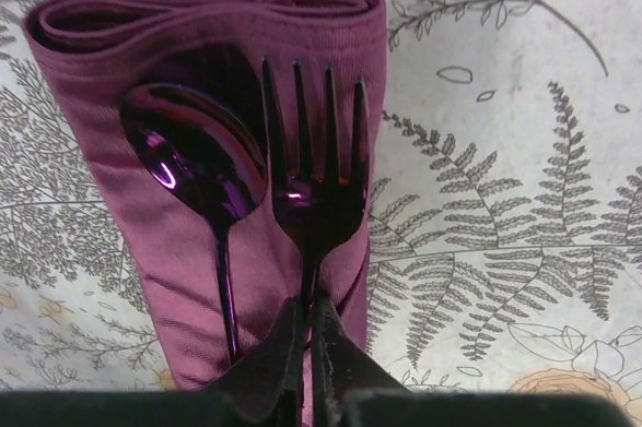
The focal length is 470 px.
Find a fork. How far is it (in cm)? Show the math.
Location: (318, 199)
Edges: (271, 188), (367, 180)
Size in the image = sqrt((367 - 271)**2 + (188 - 180)**2) = 96 px
Real size ~ 2.4 cm
Distance from the camera = focal length * real size / size in the image = 470 * 2.4 / 96 = 11.8 cm
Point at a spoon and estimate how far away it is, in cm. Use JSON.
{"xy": [193, 142], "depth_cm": 12.2}
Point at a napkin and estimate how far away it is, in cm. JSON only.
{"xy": [179, 33], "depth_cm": 11.2}
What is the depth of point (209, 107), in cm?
11.8
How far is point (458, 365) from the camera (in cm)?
17.5
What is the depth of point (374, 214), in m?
0.15
